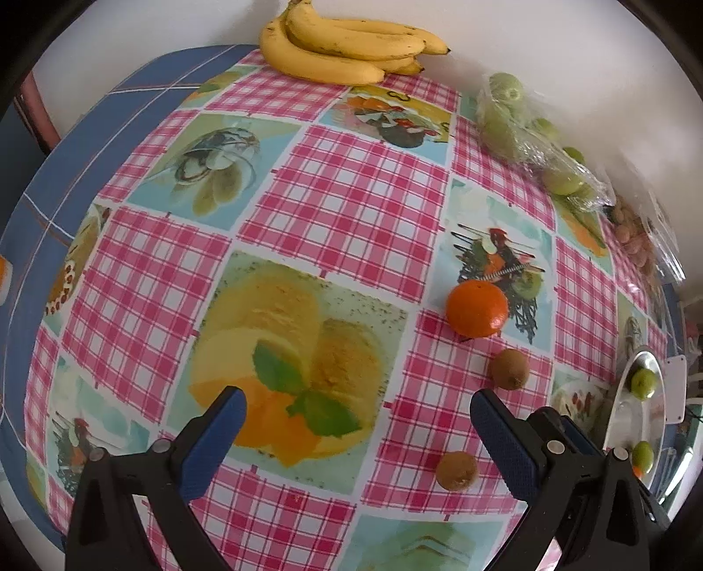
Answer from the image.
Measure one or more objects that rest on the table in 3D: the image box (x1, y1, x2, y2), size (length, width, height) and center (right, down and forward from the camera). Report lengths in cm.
1. brown kiwi: [435, 451, 478, 491], [2.3, 2.2, 2.2], [5.6, 10.1, 11.8] cm
2. orange tangerine: [446, 280, 509, 338], [3.4, 3.0, 3.0], [6.9, 1.5, 14.7] cm
3. brown kiwi: [489, 349, 530, 390], [2.4, 2.2, 2.2], [9.6, 5.1, 14.2] cm

